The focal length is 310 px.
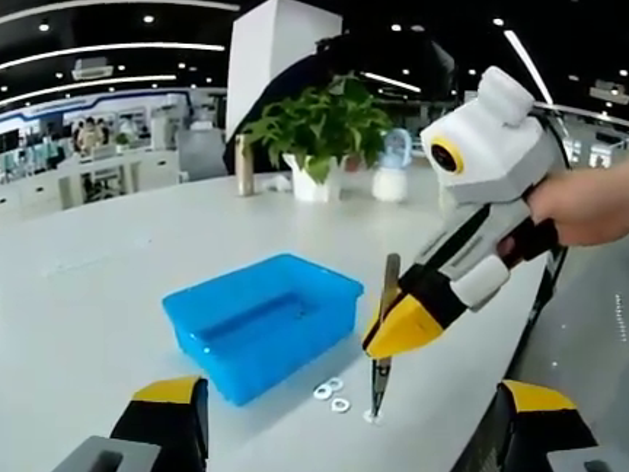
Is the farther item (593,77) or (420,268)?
(593,77)

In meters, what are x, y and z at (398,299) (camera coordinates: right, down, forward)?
(0.056, 0.043, 0.198)

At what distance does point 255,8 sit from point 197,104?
8.571 feet

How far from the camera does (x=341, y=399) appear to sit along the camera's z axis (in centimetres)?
22.7

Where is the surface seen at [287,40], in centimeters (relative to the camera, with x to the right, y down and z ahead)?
(-33.3, -196.9, 264.7)

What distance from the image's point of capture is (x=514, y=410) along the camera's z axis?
0.232 feet

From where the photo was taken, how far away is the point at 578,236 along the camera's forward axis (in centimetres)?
15.7

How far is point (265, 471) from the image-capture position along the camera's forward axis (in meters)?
0.163

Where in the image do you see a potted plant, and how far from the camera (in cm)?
(331,124), 71.0 cm

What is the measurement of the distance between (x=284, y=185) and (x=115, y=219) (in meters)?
0.529

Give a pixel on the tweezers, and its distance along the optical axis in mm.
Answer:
[377,385], 190 mm

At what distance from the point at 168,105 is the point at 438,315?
5694mm

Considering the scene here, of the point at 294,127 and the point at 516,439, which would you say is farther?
the point at 294,127

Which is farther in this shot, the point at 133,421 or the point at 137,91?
the point at 137,91

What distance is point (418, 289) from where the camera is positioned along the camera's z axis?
0.584ft

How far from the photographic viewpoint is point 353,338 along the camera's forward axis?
30.4cm

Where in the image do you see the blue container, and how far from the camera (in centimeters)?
(262,319), 33.0 centimeters

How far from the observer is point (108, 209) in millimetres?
787

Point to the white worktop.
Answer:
(63, 309)

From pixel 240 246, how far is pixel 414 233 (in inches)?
13.52

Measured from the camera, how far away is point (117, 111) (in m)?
4.098
